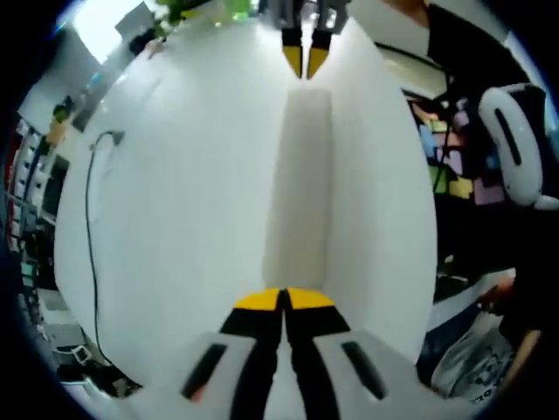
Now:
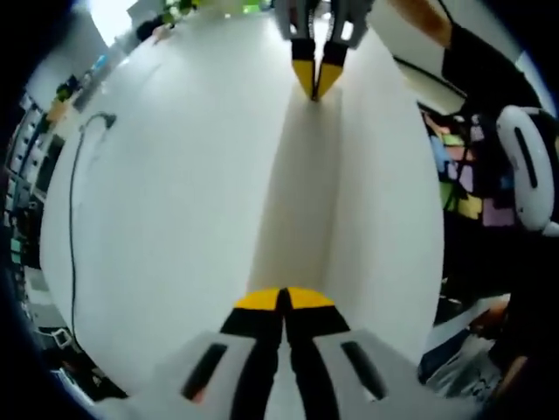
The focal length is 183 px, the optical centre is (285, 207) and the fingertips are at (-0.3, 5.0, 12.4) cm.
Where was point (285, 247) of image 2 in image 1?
[289, 244]
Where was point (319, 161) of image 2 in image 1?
[314, 159]
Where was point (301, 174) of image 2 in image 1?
[299, 173]
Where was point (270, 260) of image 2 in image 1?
[277, 258]
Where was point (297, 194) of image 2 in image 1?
[297, 193]
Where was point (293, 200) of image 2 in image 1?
[294, 199]
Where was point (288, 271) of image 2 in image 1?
[295, 270]
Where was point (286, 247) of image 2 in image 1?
[291, 245]
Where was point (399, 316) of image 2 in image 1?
[398, 308]
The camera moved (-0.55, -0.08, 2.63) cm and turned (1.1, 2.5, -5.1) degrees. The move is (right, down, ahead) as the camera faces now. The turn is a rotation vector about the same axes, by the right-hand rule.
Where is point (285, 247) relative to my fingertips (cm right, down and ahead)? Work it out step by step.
In image 1: (289, 244)
Lens distortion: small
Corrected for the turn = (289, 244) rotated by (-1.1, -2.5, 5.1) degrees = (278, 248)
Shift in x = 278 − 285 = -7 px, too small to triangulate
Depth by eye ≈ 14.1 cm
Right of the camera = (x − centre x) × depth / focal length = (285 − 285) × 14.1 / 183 = 0.0 cm
Down from the camera = (y − centre y) × depth / focal length = (247 − 207) × 14.1 / 183 = 3.1 cm
From the fingertips = (right, down, depth) − fingertips = (0.0, 3.1, 14.1) − (-0.3, 5.0, 12.4) = (0.3, -1.9, 1.7) cm
Between the fingers? no
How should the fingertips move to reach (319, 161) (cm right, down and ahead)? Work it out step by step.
In image 1: (314, 159)
Lens distortion: small
Corrected for the turn = (314, 159) rotated by (-1.1, -2.5, 5.1) degrees = (310, 165)
Shift in x = 310 − 319 = -9 px, too small to triangulate
Depth by eye ≈ 17.6 cm
Right of the camera ≈ 3.4 cm
Down from the camera ≈ -4.6 cm
From the fingertips = (right, down, depth) − fingertips = (3.4, -4.6, 17.6) − (-0.3, 5.0, 12.4) = (3.7, -9.6, 5.2) cm
Between the fingers? no
